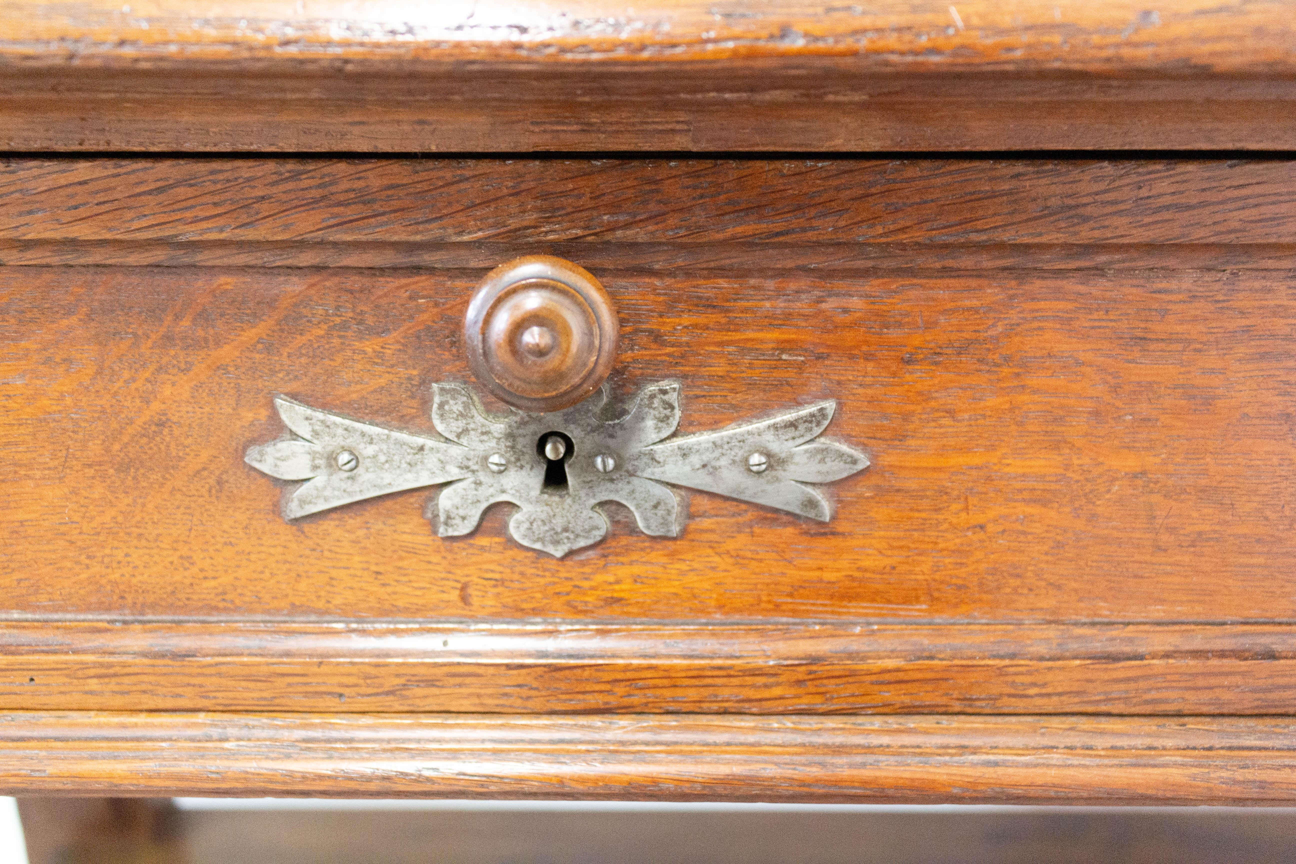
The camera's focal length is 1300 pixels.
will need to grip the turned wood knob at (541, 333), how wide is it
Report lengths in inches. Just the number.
1.3

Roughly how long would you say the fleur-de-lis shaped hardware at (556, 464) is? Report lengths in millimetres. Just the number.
150

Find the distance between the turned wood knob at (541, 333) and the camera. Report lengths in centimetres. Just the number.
27.9

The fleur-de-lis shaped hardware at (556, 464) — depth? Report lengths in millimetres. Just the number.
321

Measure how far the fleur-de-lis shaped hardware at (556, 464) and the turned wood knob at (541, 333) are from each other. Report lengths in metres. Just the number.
0.051

